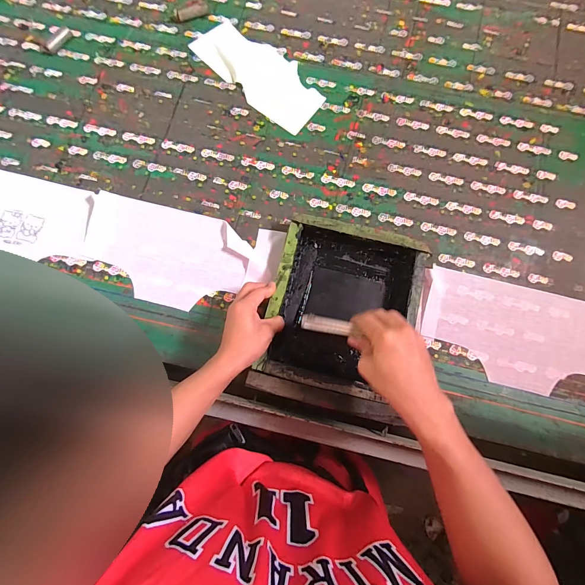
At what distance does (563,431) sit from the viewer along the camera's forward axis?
507 millimetres

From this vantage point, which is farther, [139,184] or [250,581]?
[139,184]

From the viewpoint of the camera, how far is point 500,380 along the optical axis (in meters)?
0.520

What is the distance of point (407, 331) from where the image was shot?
0.377 m

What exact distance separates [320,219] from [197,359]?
30.3cm

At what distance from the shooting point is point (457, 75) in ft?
2.169

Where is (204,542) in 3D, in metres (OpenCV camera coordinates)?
(-0.074, 0.210, 0.277)

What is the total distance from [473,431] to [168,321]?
1.692 ft

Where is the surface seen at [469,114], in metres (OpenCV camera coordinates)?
(0.343, -0.345, 0.639)

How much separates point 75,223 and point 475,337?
0.707 meters

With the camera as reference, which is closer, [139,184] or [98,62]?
[139,184]

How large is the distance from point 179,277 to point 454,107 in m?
0.615

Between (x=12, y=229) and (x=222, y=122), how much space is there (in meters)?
0.421

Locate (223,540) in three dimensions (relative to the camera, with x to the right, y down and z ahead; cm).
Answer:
(-5.9, 21.5, 28.5)

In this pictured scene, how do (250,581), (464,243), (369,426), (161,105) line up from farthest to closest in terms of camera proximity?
(161,105) > (464,243) > (369,426) > (250,581)

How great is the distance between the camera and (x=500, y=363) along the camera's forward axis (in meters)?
0.527

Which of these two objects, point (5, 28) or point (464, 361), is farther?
point (5, 28)

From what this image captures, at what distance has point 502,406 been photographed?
0.515 m

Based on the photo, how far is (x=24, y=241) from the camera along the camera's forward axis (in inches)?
22.92

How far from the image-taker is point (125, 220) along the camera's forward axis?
0.578 meters

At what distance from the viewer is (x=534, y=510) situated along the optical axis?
4.017 ft

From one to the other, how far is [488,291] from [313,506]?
1.419 feet

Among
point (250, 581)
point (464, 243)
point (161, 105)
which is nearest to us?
point (250, 581)
